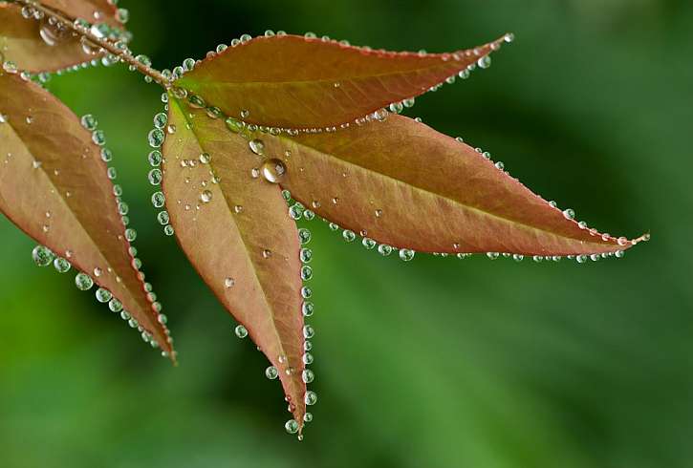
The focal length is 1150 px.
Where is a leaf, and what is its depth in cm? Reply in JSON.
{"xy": [424, 192], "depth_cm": 12.8}
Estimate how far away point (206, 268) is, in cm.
12.9
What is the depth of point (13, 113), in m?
0.130
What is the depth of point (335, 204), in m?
0.130
